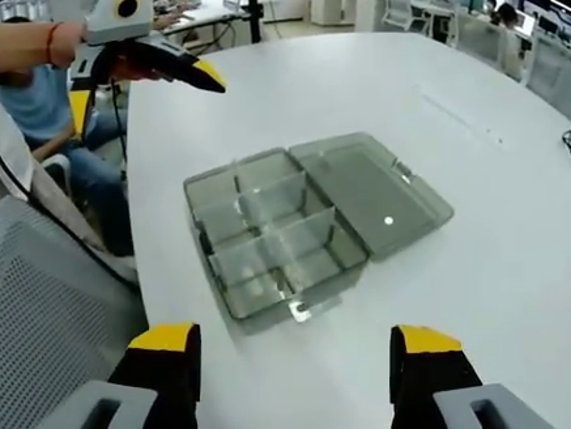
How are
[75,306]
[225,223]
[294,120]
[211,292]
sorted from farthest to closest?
[294,120]
[225,223]
[211,292]
[75,306]

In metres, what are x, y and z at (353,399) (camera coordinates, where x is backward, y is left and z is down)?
(-0.173, -0.050, 0.142)

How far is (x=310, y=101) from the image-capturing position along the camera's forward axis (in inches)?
18.40

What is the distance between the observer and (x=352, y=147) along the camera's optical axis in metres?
0.330

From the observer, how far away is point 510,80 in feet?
2.180

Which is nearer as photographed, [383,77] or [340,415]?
[340,415]

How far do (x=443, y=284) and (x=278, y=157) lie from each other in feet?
0.715

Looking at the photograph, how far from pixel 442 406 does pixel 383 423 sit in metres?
0.156

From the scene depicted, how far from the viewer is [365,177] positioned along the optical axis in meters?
0.298

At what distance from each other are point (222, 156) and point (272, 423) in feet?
1.053

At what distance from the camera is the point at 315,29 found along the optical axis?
3750 millimetres

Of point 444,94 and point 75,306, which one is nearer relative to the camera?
point 75,306

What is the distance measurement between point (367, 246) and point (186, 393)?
178 millimetres

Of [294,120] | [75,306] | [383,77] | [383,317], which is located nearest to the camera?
[75,306]

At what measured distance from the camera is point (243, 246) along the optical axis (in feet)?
0.694

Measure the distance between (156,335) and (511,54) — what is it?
2224 mm

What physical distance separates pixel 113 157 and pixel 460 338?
1241mm

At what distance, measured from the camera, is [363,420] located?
0.161m

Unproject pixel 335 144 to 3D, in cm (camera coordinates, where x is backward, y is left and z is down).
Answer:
(-32.8, -6.1, -8.6)

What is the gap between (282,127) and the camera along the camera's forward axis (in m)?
0.410

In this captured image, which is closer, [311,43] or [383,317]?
[383,317]

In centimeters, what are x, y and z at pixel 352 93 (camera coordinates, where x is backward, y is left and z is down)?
(-48.9, -12.8, -23.4)

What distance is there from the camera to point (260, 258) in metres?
0.234
